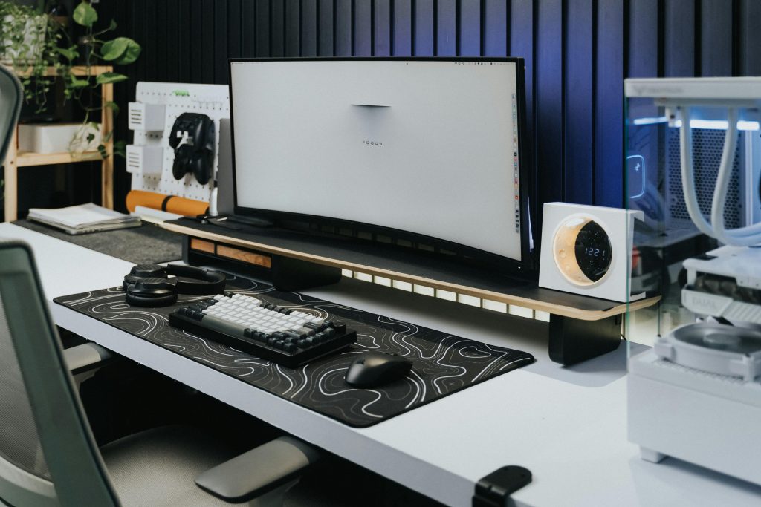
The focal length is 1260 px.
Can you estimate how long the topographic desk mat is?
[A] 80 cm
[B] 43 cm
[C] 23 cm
A
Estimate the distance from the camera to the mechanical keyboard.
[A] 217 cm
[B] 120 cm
A
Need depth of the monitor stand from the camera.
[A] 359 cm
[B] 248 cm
B
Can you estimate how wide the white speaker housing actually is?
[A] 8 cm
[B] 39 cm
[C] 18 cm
C
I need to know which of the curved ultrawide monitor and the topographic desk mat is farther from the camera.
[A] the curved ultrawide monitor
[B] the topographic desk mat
A
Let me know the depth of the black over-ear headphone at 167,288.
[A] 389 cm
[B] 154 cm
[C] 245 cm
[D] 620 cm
C
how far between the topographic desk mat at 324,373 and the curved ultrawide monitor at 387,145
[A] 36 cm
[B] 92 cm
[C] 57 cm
C
